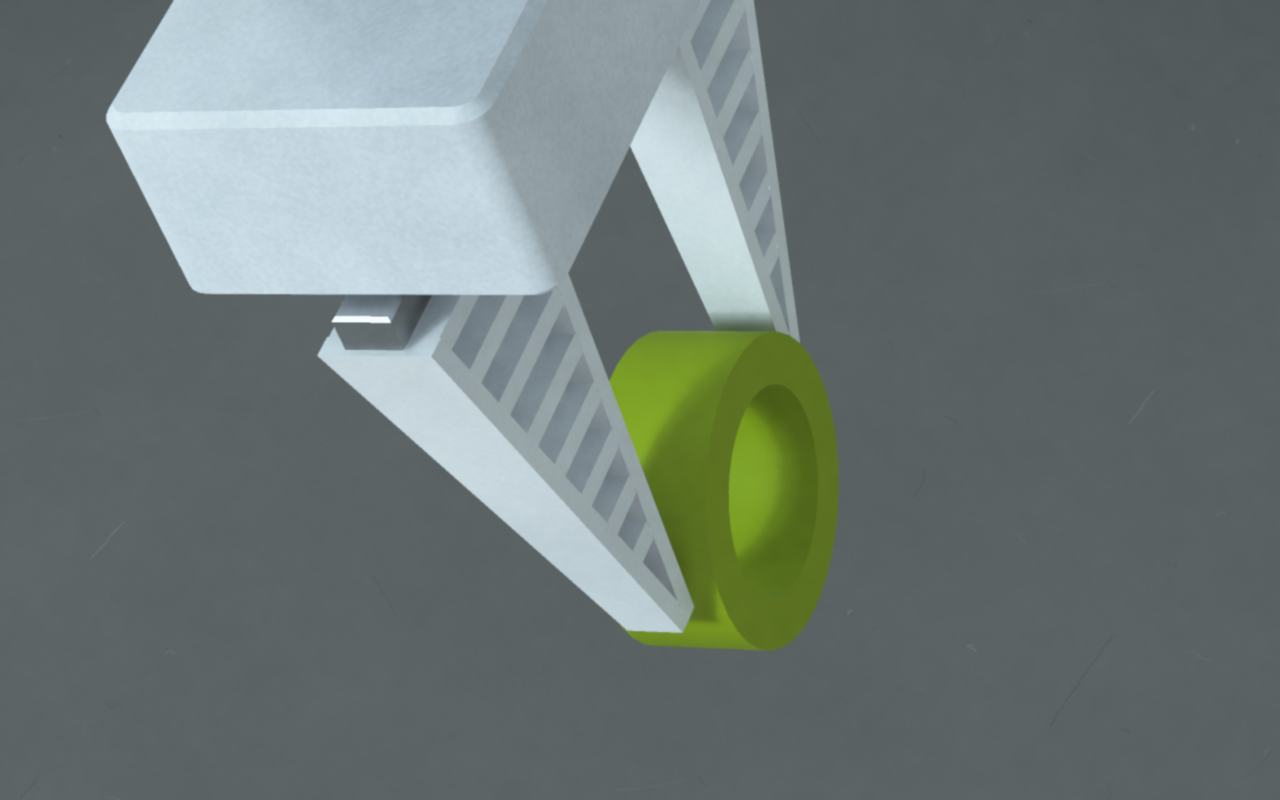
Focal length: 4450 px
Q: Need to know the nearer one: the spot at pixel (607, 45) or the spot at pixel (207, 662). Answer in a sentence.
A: From the camera's viewpoint, the closer of the spot at pixel (607, 45) and the spot at pixel (207, 662) is the spot at pixel (607, 45).
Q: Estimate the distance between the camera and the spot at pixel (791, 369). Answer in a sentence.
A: The range from the camera to the spot at pixel (791, 369) is 668 mm.
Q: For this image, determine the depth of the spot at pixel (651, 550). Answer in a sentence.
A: The estimated depth of the spot at pixel (651, 550) from the camera is 638 mm.
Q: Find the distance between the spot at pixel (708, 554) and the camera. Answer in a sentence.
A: The spot at pixel (708, 554) is at a depth of 644 mm.
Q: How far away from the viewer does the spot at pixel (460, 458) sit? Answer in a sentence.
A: The distance from the camera to the spot at pixel (460, 458) comes out to 601 mm.
